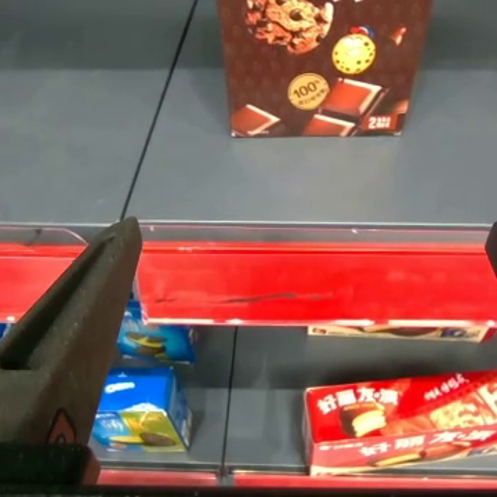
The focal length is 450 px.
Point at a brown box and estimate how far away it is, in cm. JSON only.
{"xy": [322, 54], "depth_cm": 19.9}
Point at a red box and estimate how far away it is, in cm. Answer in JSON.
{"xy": [463, 414], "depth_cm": 42.7}
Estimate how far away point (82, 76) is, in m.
0.275
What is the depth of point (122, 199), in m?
0.209
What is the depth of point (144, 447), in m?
0.502
